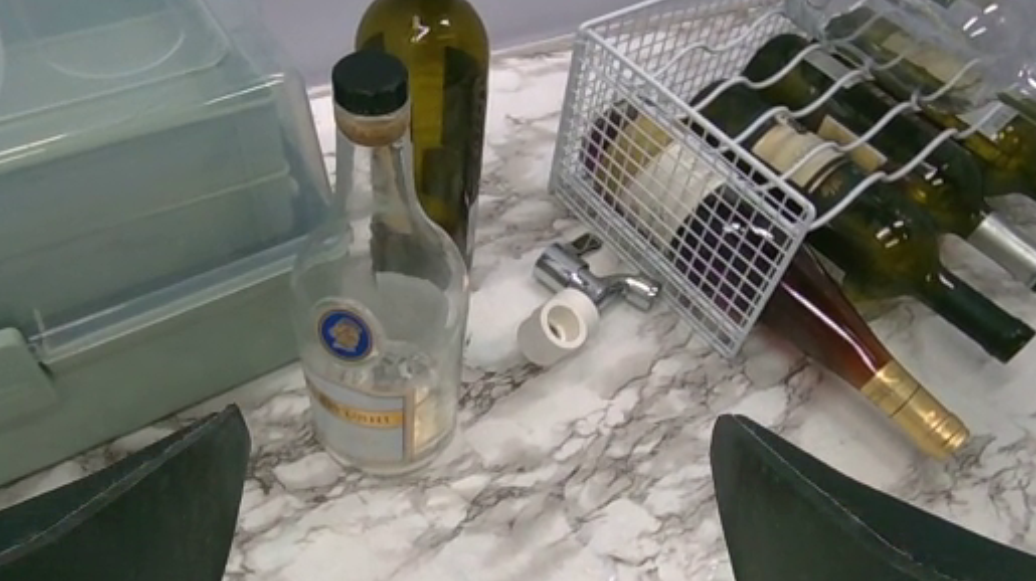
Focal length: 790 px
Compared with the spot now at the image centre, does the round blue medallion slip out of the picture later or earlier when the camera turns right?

earlier

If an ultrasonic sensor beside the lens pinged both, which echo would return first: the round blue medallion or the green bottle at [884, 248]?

the round blue medallion

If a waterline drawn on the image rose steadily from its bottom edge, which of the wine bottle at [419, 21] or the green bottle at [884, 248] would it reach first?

the green bottle

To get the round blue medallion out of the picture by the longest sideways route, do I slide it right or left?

right

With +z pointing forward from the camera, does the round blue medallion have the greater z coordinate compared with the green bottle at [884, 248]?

no

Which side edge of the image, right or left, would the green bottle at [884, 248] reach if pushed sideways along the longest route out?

left

